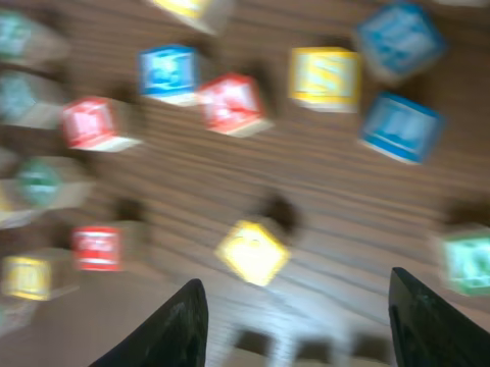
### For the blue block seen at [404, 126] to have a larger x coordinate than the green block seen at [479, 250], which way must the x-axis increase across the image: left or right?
left

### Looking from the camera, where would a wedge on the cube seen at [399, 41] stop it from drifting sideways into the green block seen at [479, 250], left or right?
right

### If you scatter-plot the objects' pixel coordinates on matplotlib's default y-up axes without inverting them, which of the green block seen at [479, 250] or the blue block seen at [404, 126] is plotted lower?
the blue block

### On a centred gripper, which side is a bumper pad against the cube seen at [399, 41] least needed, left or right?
left

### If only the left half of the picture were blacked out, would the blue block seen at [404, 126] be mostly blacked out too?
no

